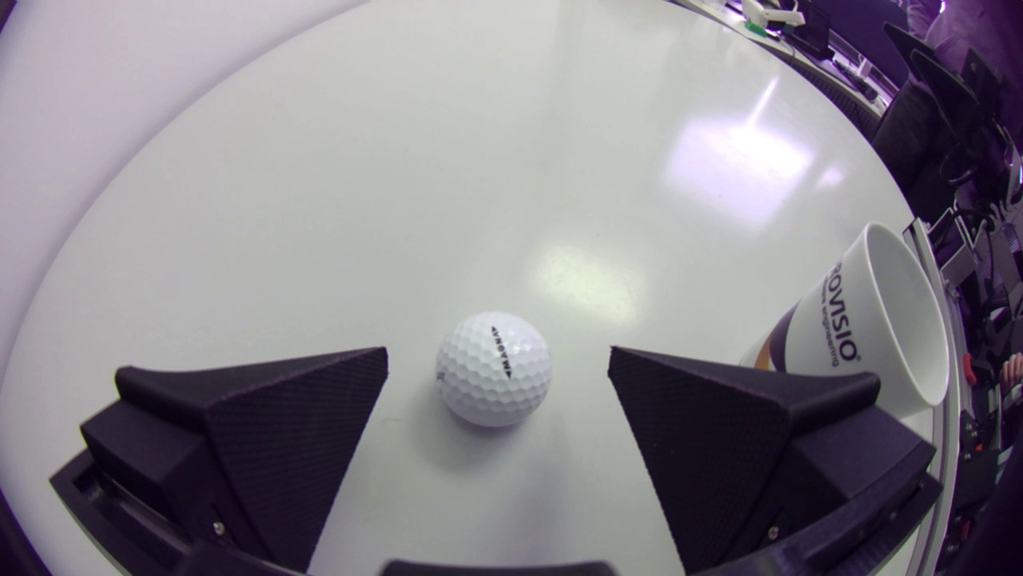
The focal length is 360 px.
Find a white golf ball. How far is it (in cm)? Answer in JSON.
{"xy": [495, 368], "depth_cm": 11.4}
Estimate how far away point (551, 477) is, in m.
0.129
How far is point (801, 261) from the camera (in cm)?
20.1
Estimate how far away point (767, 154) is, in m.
0.274
